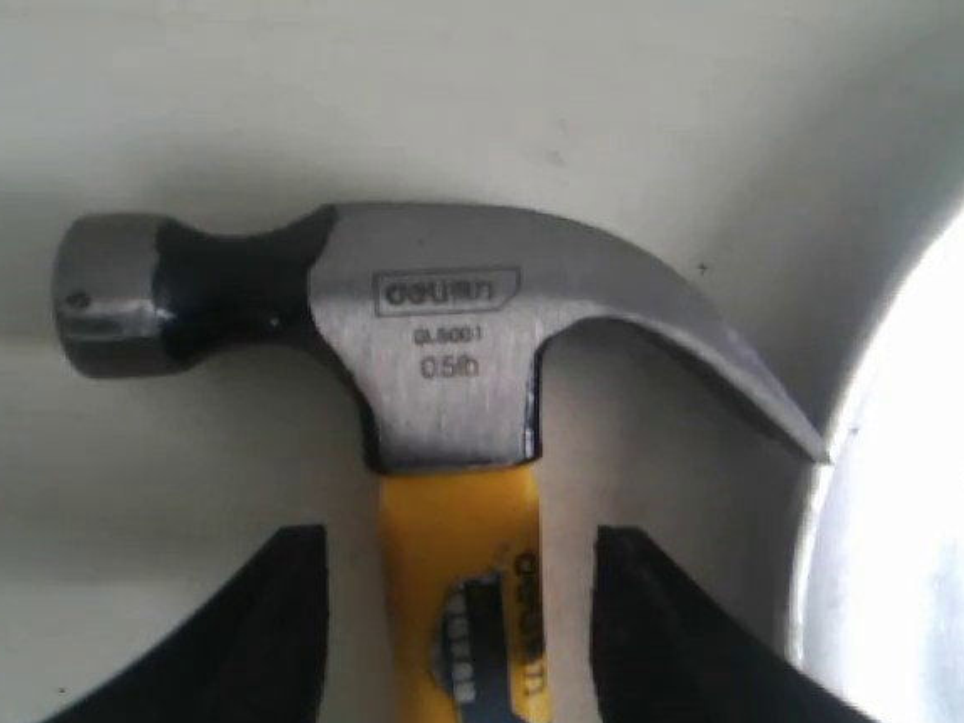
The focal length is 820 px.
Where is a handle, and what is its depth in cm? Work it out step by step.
Position in the image: (459, 533)
Opposite edges: (393, 646), (543, 636)
Size in pixels = √((543 − 393)² + (646 − 636)²) = 150 px
Physical size ≈ 2.3 cm
Distance = focal length × physical size ÷ size in pixels = 820 × 2.3 ÷ 150 = 12.6 cm
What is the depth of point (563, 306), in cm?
11.5
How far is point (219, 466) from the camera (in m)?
0.14
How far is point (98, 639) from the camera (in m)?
0.14
